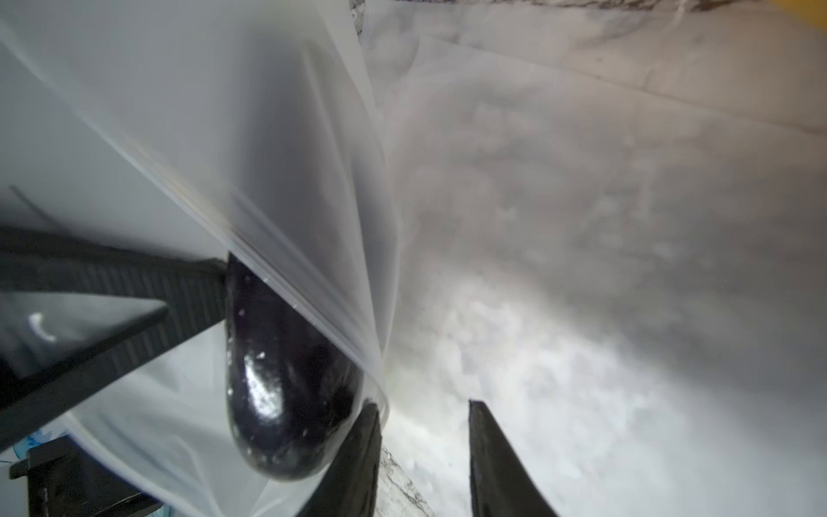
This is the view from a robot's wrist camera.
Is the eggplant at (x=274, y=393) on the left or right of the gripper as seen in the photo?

Left.

